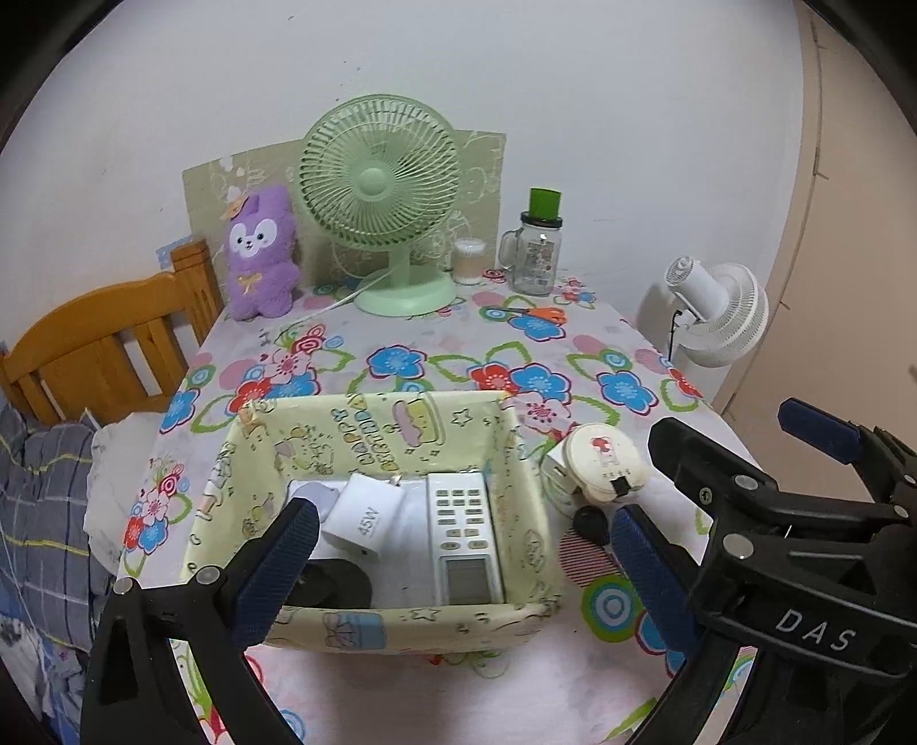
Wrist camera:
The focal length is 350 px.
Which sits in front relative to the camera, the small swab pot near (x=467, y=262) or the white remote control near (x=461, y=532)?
the white remote control

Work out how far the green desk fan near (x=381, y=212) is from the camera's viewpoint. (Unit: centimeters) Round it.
37 centimeters

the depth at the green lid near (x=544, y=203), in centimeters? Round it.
49 centimeters

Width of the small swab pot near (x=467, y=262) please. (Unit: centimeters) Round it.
7 centimeters

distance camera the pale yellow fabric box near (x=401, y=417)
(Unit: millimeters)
242 millimeters

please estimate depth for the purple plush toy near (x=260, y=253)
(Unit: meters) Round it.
0.45 meters

